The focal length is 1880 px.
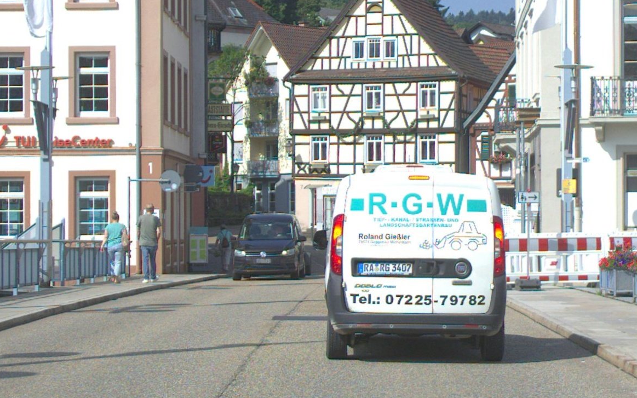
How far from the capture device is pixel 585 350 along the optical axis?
20108mm

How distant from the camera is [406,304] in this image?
697 inches

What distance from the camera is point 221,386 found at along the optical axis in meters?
15.7

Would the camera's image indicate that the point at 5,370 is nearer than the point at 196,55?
Yes

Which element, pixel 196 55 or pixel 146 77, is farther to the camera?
pixel 196 55

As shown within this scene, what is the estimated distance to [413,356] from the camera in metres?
19.2

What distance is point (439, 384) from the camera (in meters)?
15.9

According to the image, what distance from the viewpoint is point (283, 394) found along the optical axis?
49.4 feet

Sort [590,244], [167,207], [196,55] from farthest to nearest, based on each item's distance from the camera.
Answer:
[196,55] > [167,207] > [590,244]

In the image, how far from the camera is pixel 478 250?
1776 centimetres

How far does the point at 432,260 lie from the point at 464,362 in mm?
1301

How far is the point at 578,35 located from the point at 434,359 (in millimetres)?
21094

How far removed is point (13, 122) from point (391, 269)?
3684 centimetres

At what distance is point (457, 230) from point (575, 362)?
6.50 ft

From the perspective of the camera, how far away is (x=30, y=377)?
16.7 m

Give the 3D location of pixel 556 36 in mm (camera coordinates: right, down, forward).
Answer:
(5738, -3882, 45243)

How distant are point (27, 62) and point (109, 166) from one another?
3.81m

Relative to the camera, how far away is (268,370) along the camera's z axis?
17.3m

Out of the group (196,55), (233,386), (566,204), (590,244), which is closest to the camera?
(233,386)

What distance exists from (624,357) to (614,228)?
24555mm

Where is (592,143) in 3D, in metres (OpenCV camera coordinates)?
(6.25, -1.25, 42.70)

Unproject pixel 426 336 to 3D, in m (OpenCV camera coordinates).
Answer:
(1.08, 1.37, 18.74)

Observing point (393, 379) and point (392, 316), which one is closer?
point (393, 379)
